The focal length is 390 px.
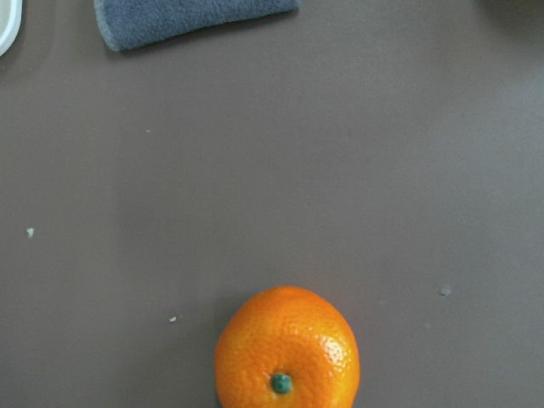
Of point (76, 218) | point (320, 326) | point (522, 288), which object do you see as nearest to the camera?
point (320, 326)

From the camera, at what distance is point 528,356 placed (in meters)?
0.216

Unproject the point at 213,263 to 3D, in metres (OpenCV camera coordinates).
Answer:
(-0.036, 0.036, 0.236)

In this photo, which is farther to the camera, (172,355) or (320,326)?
(172,355)

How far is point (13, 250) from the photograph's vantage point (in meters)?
0.247

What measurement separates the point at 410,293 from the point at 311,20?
0.174 m

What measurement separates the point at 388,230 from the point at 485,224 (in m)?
0.055

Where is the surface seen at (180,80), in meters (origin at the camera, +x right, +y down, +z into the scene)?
(-0.058, -0.077, 0.247)

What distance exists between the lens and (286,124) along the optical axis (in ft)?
0.784

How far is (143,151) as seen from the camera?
24.5cm

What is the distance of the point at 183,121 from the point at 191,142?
0.014 meters

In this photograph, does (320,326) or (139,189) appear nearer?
(320,326)

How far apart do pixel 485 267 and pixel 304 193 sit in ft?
0.363

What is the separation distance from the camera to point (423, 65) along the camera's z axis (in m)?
0.235

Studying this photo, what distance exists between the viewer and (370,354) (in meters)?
0.223

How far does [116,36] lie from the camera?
239mm

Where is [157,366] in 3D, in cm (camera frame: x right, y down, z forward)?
(-6.8, 9.7, 23.3)

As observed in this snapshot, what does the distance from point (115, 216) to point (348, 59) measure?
6.81 inches

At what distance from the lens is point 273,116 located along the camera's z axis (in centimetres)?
24.0

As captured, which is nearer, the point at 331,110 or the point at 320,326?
the point at 320,326

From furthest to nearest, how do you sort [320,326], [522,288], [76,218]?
[76,218]
[522,288]
[320,326]

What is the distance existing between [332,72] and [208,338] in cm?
17.6

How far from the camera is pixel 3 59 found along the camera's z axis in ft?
0.849
